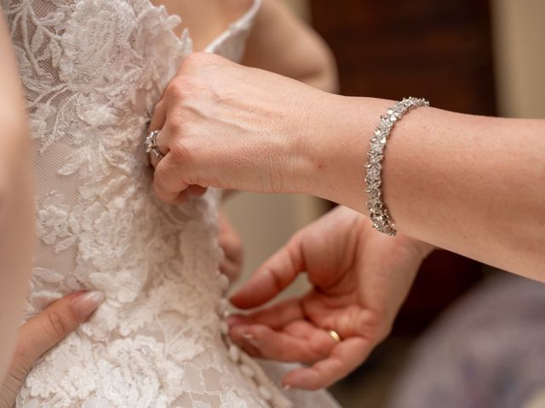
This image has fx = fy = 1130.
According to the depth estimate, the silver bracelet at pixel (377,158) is 55.8 cm from the camera.
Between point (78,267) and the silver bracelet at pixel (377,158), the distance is 16.7 cm.
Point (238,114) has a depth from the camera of 58.9 cm.
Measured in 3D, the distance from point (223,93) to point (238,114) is 1.7 cm.
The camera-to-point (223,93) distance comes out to 59.8 cm.
